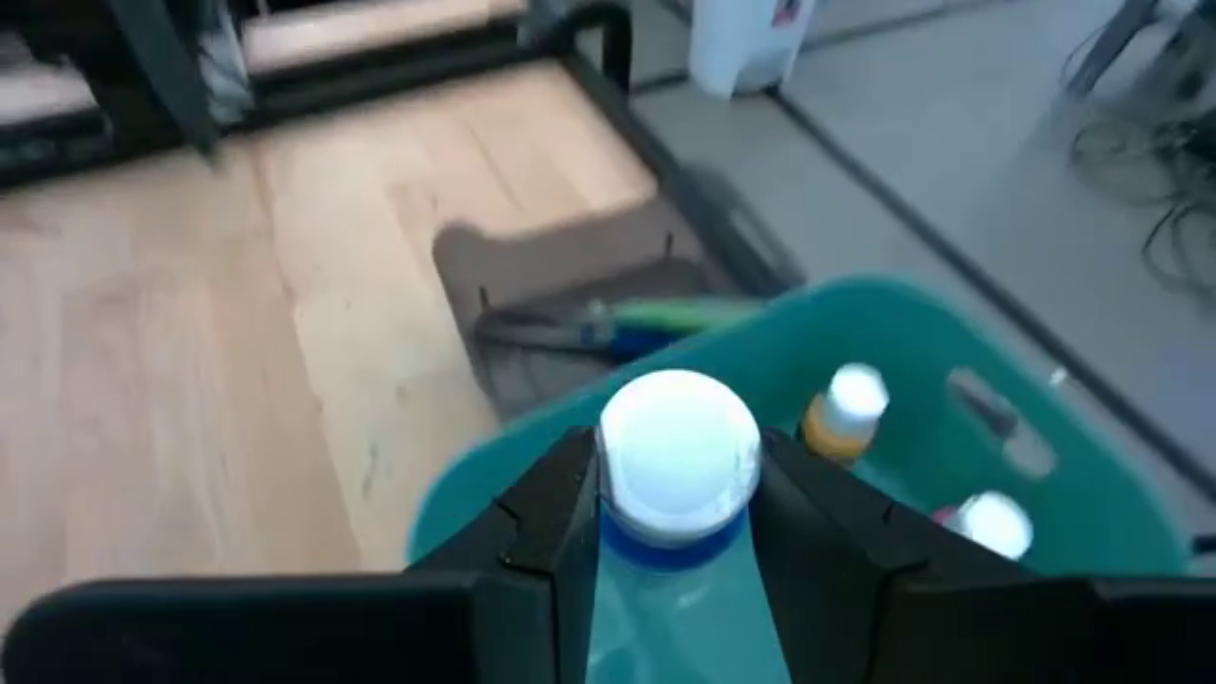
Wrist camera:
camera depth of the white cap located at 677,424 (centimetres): 9.2
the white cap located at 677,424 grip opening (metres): 0.023
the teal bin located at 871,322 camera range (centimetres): 31.7
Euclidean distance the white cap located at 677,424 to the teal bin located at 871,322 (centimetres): 25.8
